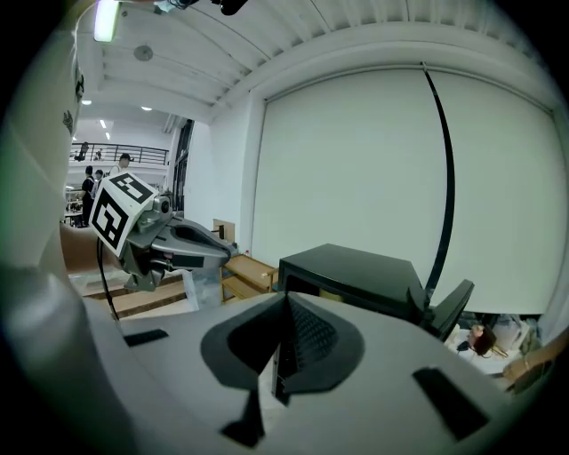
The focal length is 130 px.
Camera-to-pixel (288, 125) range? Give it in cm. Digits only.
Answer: 127
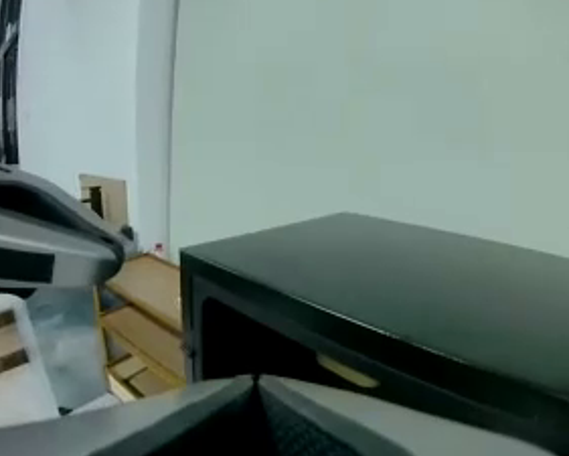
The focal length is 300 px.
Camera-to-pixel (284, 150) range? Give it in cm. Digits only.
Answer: 111
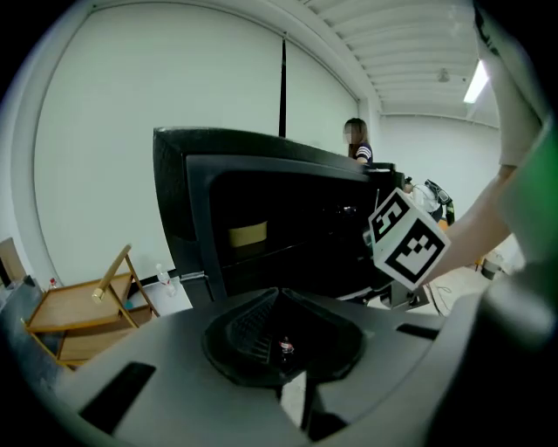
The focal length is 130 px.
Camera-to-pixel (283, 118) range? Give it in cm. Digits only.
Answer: 97
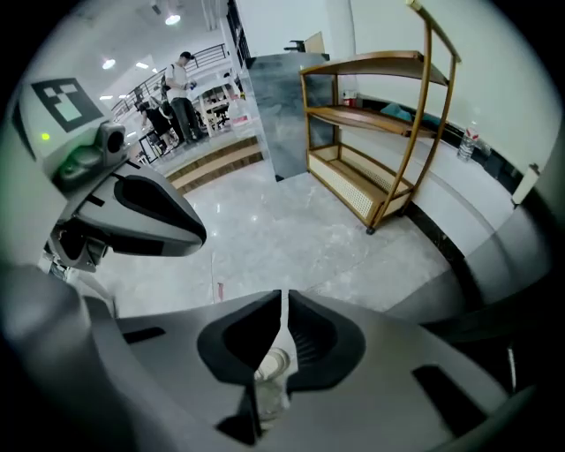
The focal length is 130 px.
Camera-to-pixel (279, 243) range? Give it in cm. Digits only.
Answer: 66
